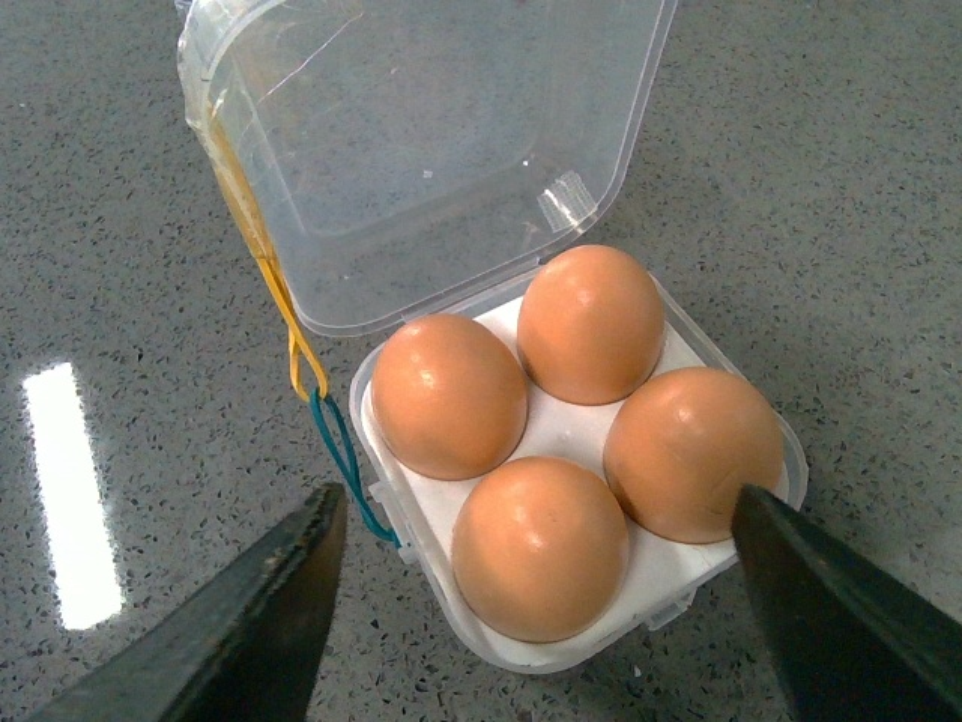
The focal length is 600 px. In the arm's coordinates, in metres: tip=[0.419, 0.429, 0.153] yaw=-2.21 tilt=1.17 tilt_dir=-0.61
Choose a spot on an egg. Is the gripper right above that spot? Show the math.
Egg: pixel (540, 549)
Where the gripper would land: (525, 567)
Error right in the picture ≈ 0.003 m
Error up in the picture ≈ 0.004 m
Picture right, in the arm's axes = (cos(yaw), sin(yaw)) = (cos(-2.21), sin(-2.21)) = (-0.597, -0.803)
Picture up, in the arm's axes = (-sin(yaw), cos(yaw)) = (0.803, -0.597)
Move = error right × picture right + error up × picture up = 0.003 × (-0.597, -0.803) + 0.004 × (0.803, -0.597) = (0.001, -0.005) m
New position = tip + move = (0.419, 0.429) + (0.001, -0.005) = (0.420, 0.424) m
Distance to move = √(0.001² + (-0.005)²) = 0.005 m
Lined up (within 0.02 m)? 0.005 < 0.02, so yes
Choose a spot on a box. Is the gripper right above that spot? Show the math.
Box: pixel (662, 594)
Where the gripper would land: (525, 567)
Error right in the picture ≈ 0.033 m
Error up in the picture ≈ 0.001 m
Picture right, in the arm's axes = (cos(yaw), sin(yaw)) = (cos(-2.21), sin(-2.21)) = (-0.597, -0.803)
Picture up, in the arm's axes = (-sin(yaw), cos(yaw)) = (0.803, -0.597)
Move = error right × picture right + error up × picture up = 0.033 × (-0.597, -0.803) + 0.001 × (0.803, -0.597) = (-0.019, -0.027) m
New position = tip + move = (0.419, 0.429) + (-0.019, -0.027) = (0.400, 0.402) m
Distance to move = √((-0.019)² + (-0.027)²) = 0.033 m
Lined up (within 0.02 m)? 0.033 ≥ 0.02, so no
